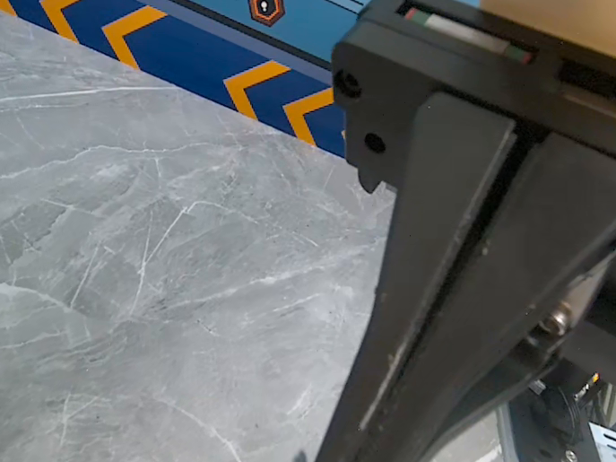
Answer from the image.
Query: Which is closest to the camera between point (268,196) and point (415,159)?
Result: point (415,159)
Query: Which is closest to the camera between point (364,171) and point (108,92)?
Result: point (364,171)
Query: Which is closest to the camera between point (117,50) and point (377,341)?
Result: point (377,341)
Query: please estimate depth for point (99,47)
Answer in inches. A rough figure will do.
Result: about 31 inches
